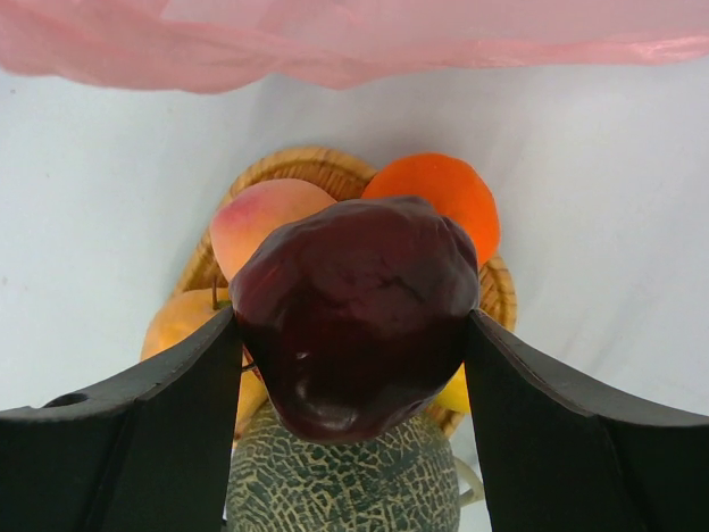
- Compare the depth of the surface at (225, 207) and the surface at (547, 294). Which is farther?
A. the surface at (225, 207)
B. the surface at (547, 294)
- B.
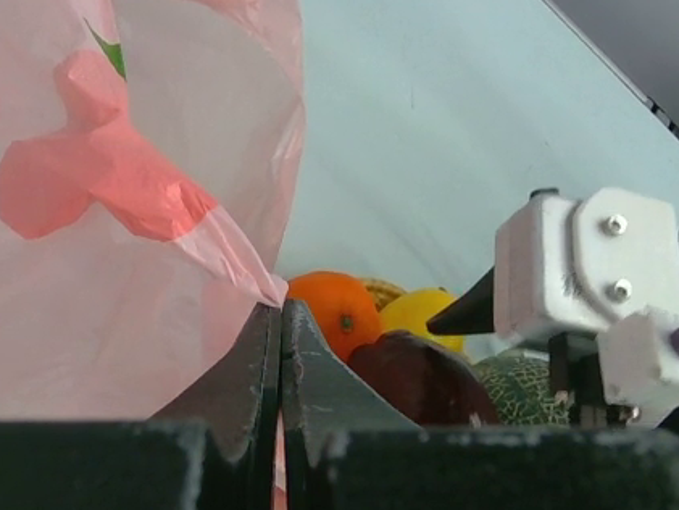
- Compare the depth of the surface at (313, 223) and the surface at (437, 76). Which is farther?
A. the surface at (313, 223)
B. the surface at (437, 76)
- B.
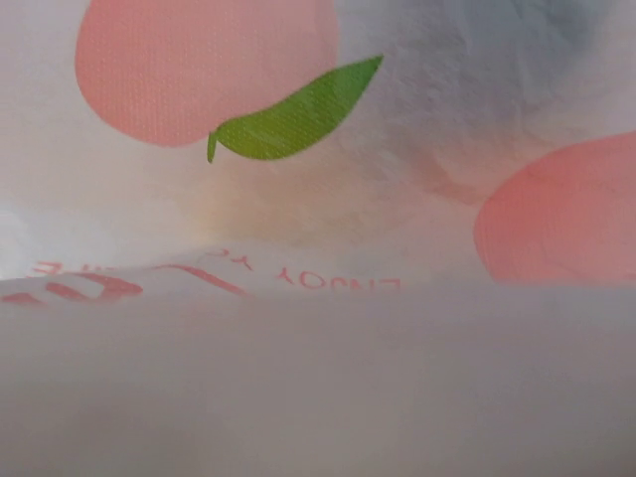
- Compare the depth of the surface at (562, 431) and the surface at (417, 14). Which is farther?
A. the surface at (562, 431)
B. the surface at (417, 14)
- B.
